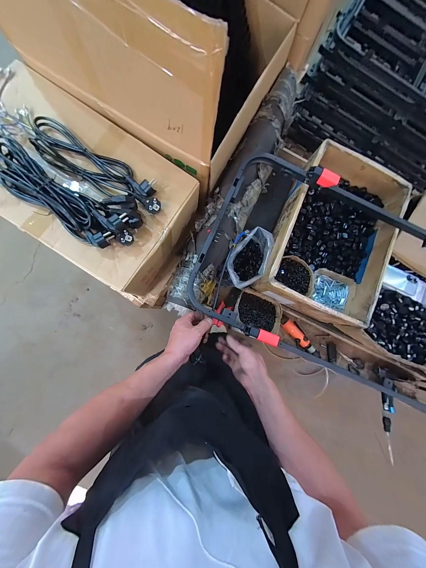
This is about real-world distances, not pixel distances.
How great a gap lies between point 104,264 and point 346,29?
5.043ft

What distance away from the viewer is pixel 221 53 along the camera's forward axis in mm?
294

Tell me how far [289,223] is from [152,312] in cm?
102.5

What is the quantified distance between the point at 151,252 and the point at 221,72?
35.1 cm

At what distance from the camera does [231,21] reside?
0.599 meters

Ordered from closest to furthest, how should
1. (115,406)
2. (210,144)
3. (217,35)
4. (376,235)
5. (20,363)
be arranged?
(217,35) → (115,406) → (210,144) → (376,235) → (20,363)

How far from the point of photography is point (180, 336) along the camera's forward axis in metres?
0.473

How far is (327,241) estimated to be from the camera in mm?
785

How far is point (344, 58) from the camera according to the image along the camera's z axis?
3.391 feet

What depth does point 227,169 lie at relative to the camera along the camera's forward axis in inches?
25.63

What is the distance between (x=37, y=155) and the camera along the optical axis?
1.677ft

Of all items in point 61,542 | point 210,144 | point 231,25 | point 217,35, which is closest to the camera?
point 61,542

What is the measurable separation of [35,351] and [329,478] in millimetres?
1508

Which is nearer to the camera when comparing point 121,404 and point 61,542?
point 61,542

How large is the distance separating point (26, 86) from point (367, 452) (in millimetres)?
2200

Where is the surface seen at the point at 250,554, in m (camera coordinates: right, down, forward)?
(0.036, 0.258, 0.201)

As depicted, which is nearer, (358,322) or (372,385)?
(372,385)

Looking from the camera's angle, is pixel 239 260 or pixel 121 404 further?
pixel 239 260

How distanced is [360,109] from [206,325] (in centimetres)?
153.0

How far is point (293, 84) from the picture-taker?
694mm

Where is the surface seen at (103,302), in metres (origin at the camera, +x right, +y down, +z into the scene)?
(-0.714, 0.121, 1.368)

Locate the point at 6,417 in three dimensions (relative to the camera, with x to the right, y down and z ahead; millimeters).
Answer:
(-1205, 779, 1228)

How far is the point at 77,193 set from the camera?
1.527 feet
